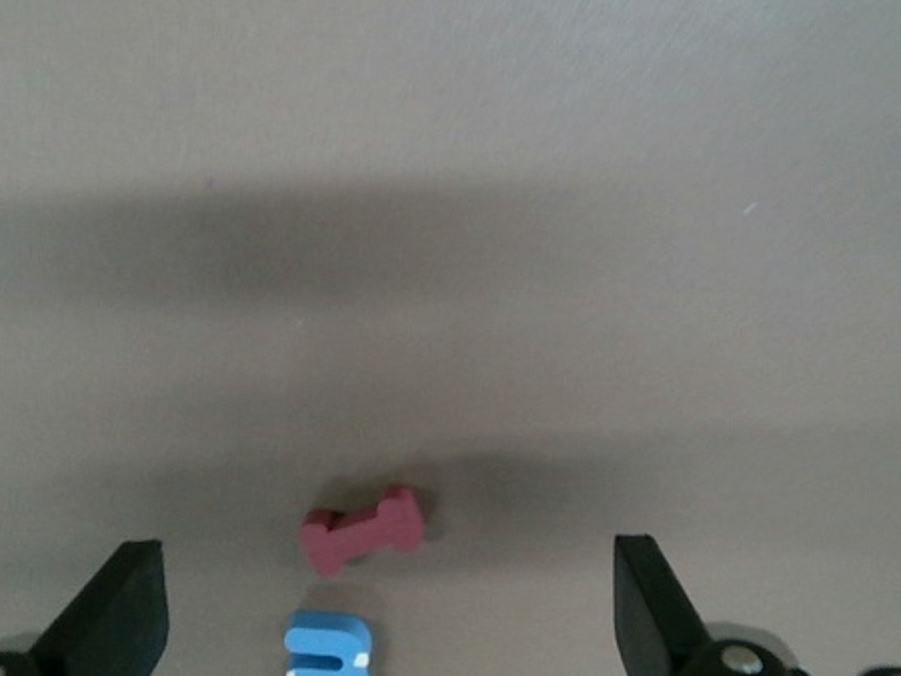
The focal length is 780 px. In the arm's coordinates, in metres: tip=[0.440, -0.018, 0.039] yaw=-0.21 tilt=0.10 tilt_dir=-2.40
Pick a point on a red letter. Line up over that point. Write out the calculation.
Red letter: pixel (363, 531)
Where the gripper would land: (410, 462)
Offset right in the picture ≈ -0.013 m
Offset up in the picture ≈ -0.018 m
Picture right, in the arm's axes = (cos(yaw), sin(yaw)) = (cos(-0.21), sin(-0.21)) = (0.978, -0.208)
Picture up, in the arm's axes = (-sin(yaw), cos(yaw)) = (0.208, 0.978)
Move = offset right × picture right + offset up × picture up = -0.013 × (0.978, -0.208) + (-0.018) × (0.208, 0.978) = (-0.016, -0.015) m
Target = tip + move = (0.440, -0.018) + (-0.016, -0.015) = (0.424, -0.033) m
Distance to move = √((-0.016)² + (-0.015)²) = 0.022 m
Already lined up (within 0.02 m)? 0.022 ≥ 0.02, so no
